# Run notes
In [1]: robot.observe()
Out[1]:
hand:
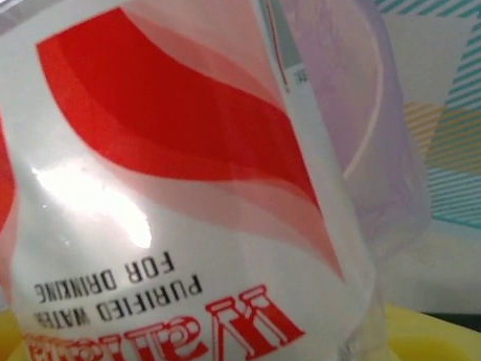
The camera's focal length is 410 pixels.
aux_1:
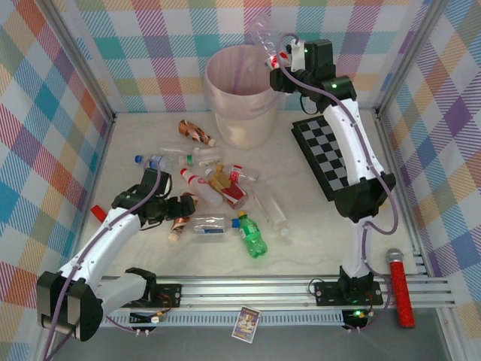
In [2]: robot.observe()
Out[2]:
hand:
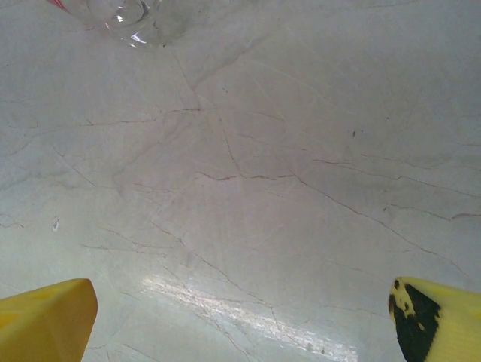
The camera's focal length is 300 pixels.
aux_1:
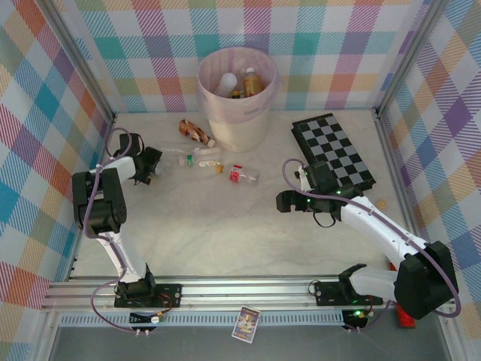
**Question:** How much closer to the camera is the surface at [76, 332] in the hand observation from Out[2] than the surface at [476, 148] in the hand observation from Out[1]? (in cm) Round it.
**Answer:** 30 cm.

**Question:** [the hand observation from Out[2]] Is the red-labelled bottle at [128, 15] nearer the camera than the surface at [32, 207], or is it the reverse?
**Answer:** The red-labelled bottle at [128, 15].

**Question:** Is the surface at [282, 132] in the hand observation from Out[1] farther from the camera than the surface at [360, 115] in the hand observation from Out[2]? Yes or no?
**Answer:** No.

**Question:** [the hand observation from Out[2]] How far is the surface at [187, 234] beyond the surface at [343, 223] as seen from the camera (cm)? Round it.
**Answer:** 3 cm.

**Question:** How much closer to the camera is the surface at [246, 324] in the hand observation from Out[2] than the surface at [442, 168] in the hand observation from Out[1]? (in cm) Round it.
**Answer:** 22 cm.

